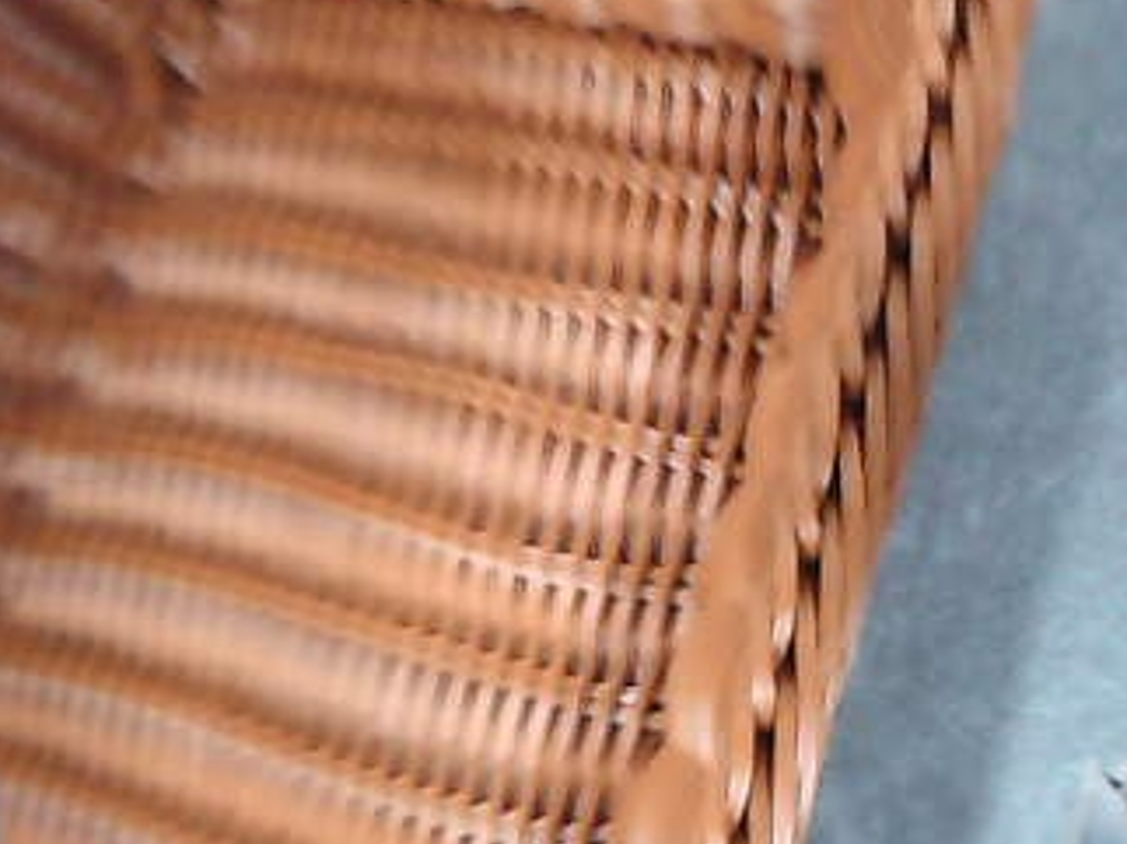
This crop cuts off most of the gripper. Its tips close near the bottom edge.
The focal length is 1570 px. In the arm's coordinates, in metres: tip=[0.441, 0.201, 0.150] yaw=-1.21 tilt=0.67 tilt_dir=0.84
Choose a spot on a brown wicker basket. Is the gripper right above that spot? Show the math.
Brown wicker basket: pixel (390, 131)
Spot straight below the gripper: (717, 818)
Gap right in the image ≈ -0.073 m
Gap up in the image ≈ 0.119 m
Image right, in the arm's axes = (cos(yaw), sin(yaw)) = (cos(-1.21), sin(-1.21)) = (0.353, -0.936)
Image up, in the arm's axes = (-sin(yaw), cos(yaw)) = (0.936, 0.353)
Move = gap right × image right + gap up × image up = -0.073 × (0.353, -0.936) + 0.119 × (0.936, 0.353) = (0.086, 0.110) m
Target = tip + move = (0.441, 0.201) + (0.086, 0.110) = (0.527, 0.311) m
Distance to move = √(0.086² + 0.110²) = 0.140 m
Lined up (within 0.02 m)? 0.140 ≥ 0.02, so no
